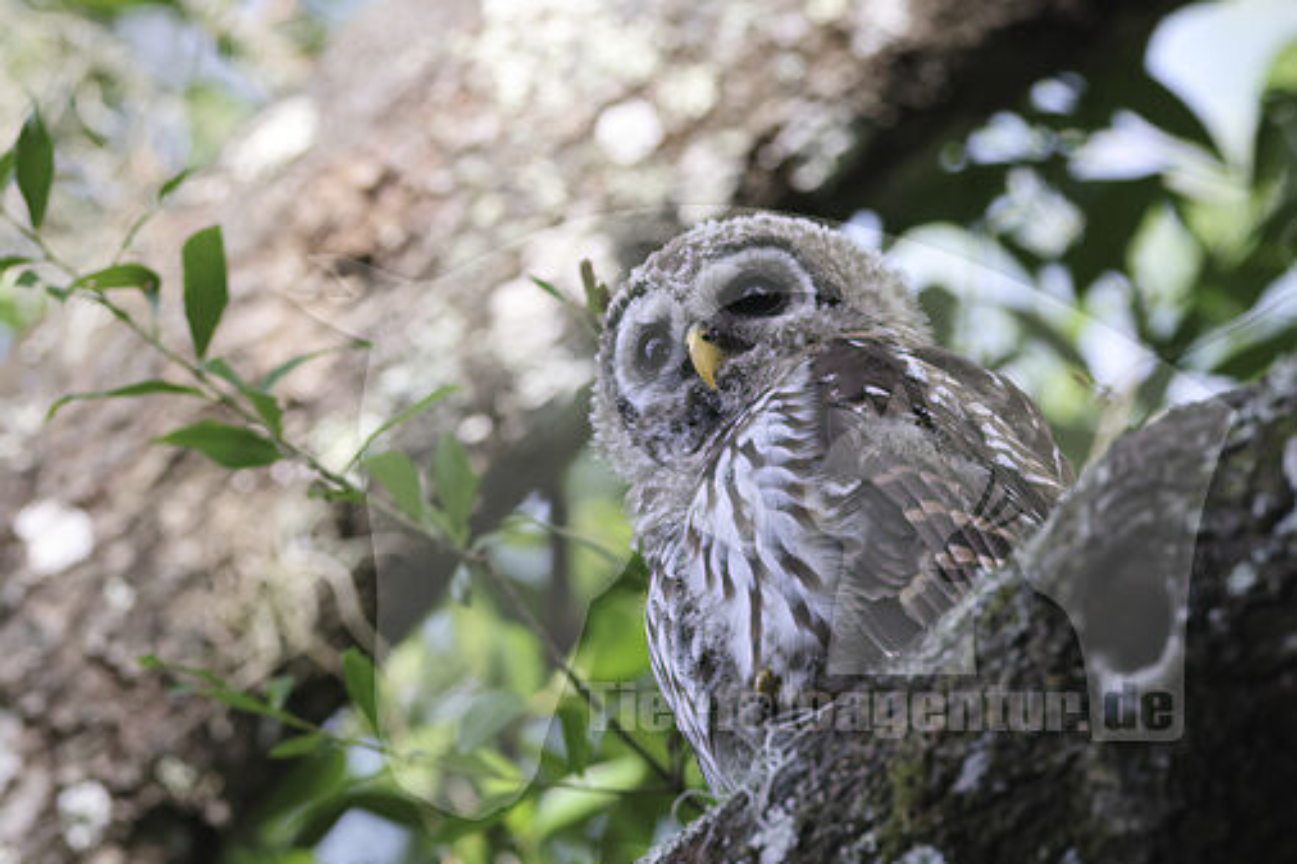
Question: How wide is the barred owl at pixel <798, 470> from the gripper's point of view?
[A] 354 mm
[B] 204 mm
Answer: B

Question: distance the green leaf at pixel <124, 393> and the barred owl at pixel <798, 470>
[A] 574 mm
[B] 240 mm
[C] 889 mm
[D] 371 mm
Answer: D

